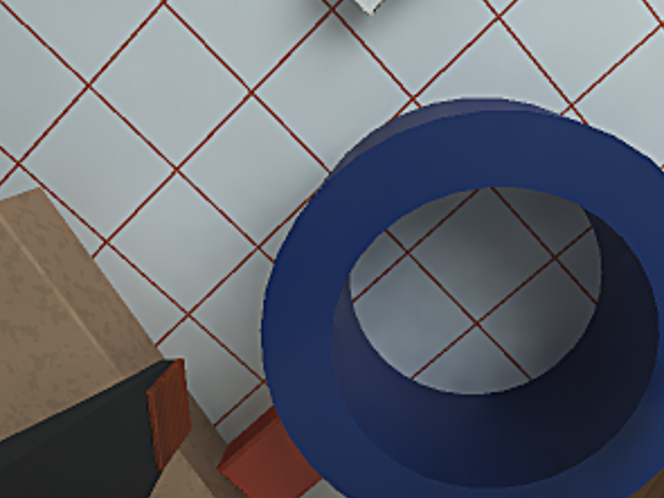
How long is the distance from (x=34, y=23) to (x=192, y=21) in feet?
0.14

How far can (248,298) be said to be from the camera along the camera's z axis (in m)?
0.20

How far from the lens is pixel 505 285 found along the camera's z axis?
19.0cm

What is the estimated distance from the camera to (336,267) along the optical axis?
14.4 cm

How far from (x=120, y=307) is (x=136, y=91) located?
0.205 ft

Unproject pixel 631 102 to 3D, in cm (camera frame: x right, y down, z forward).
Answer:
(8.3, -4.1, 17.1)

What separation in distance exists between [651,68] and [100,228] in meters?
0.16

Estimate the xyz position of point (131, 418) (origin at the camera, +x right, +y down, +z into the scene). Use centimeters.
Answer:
(-3.8, 3.2, 12.9)

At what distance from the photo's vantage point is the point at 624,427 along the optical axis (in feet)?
0.48

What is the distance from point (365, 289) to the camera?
196 millimetres

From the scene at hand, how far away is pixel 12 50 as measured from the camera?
0.19 meters

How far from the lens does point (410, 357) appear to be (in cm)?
20.0

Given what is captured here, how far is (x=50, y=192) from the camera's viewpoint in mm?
199
